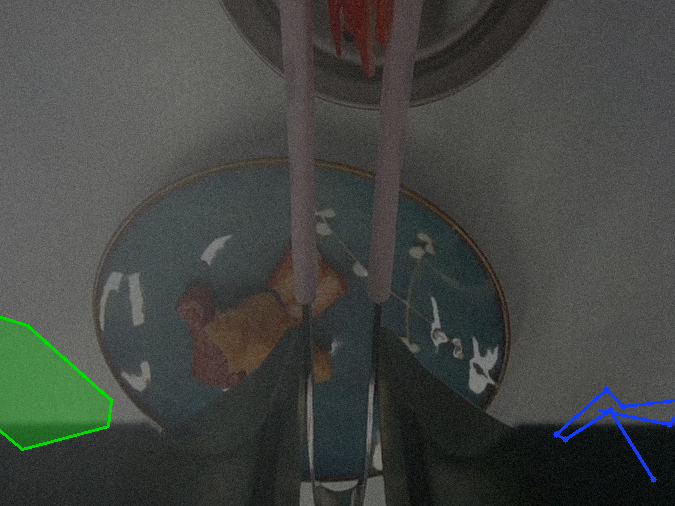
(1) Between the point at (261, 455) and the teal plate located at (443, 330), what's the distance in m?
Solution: Roughly 0.202 m.
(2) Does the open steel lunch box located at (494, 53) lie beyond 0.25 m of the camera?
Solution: No.
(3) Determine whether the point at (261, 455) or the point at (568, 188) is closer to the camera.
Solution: The point at (261, 455) is in front.
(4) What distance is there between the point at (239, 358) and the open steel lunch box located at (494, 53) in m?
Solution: That's roughly 0.169 m.
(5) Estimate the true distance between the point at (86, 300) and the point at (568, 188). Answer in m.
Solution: Just about 0.266 m.
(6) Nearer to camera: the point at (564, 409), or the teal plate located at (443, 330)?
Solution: The teal plate located at (443, 330) is in front.
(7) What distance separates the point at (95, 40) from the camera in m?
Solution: 0.212 m or so.
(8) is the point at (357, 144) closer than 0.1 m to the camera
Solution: No.
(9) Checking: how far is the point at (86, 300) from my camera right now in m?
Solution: About 0.285 m from the camera.
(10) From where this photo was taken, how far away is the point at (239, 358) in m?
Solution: Looks like 0.237 m.
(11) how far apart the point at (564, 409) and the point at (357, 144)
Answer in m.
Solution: 0.214 m
